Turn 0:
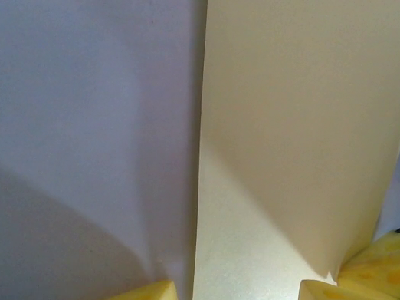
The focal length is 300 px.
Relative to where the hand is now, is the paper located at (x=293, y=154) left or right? right
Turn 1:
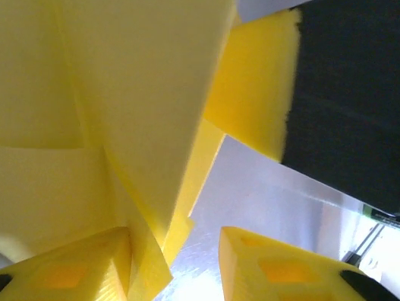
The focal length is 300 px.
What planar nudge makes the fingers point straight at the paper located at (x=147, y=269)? 8 mm to the left, 6 mm down
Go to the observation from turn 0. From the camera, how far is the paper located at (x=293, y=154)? 107 mm
